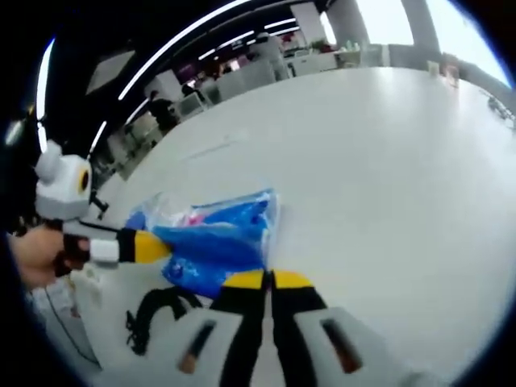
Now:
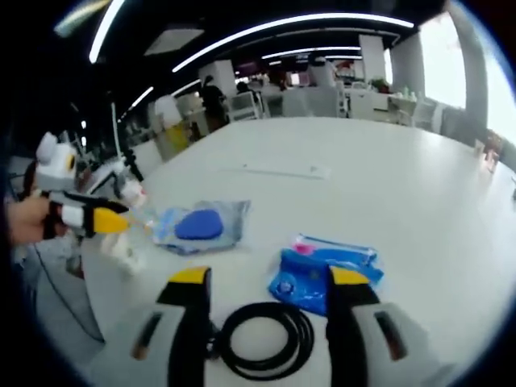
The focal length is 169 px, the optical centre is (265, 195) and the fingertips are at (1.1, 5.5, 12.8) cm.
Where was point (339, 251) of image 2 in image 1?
[227, 210]
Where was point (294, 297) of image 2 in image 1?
[184, 278]
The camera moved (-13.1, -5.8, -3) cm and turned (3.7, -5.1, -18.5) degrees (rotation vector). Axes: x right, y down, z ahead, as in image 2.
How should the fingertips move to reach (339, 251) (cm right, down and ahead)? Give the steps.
Same point in image 1: (227, 210)
Lens distortion: too large to triangulate
Estimated depth ≈ 21.3 cm
Right of the camera ≈ 10.4 cm
Down from the camera ≈ 8.0 cm
From the fingertips = (right, down, depth) − fingertips = (10.4, 8.0, 21.3) − (1.1, 5.5, 12.8) = (9.3, 2.5, 8.5) cm
Between the fingers? no
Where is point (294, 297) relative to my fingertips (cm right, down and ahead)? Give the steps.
Same point in image 1: (184, 278)
Lens distortion: too large to triangulate
Estimated depth ≈ 17.7 cm
Right of the camera ≈ 3.6 cm
Down from the camera ≈ 12.4 cm
From the fingertips = (right, down, depth) − fingertips = (3.6, 12.4, 17.7) − (1.1, 5.5, 12.8) = (2.5, 6.9, 4.9) cm
Between the fingers? no
